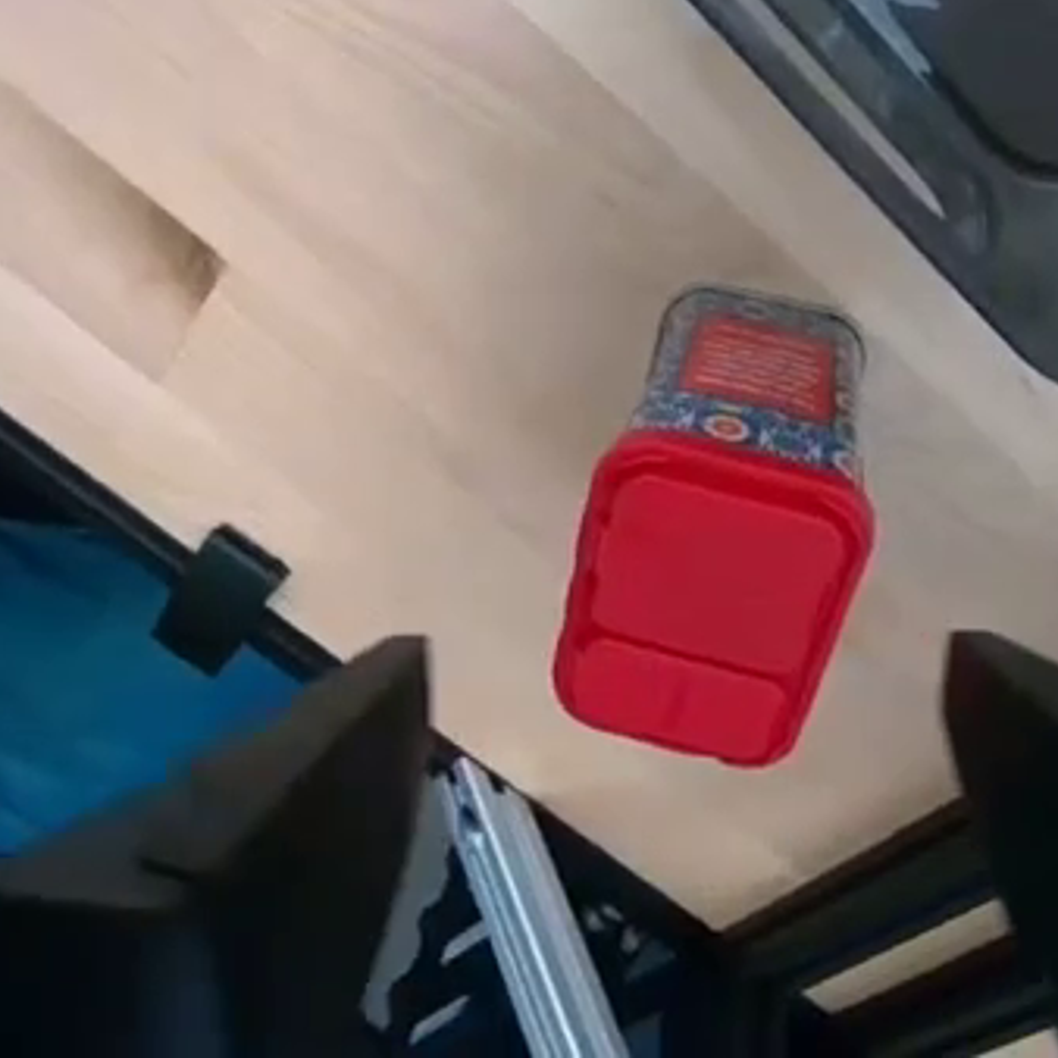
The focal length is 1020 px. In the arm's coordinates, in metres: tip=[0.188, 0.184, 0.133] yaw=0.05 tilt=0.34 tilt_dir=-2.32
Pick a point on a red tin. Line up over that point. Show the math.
Red tin: pixel (708, 568)
Where the gripper would land: (800, 243)
Error right in the picture ≈ -0.005 m
Error up in the picture ≈ -0.029 m
Picture right, in the arm's axes = (cos(yaw), sin(yaw)) = (cos(0.05), sin(0.05)) = (0.999, 0.050)
Picture up, in the arm's axes = (-sin(yaw), cos(yaw)) = (-0.050, 0.999)
Move = error right × picture right + error up × picture up = -0.005 × (0.999, 0.050) + (-0.029) × (-0.050, 0.999) = (-0.004, -0.029) m
Goal = tip + move = (0.188, 0.184) + (-0.004, -0.029) = (0.184, 0.155) m
Length of the move = √((-0.004)² + (-0.029)²) = 0.029 m
Lined up before moving (within 0.02 m)? 0.029 ≥ 0.02, so no
